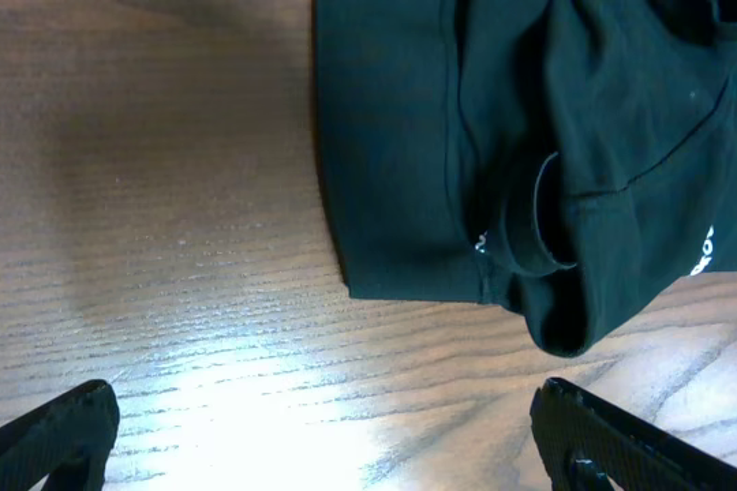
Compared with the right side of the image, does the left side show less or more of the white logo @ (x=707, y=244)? less
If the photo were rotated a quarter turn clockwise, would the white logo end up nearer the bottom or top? bottom
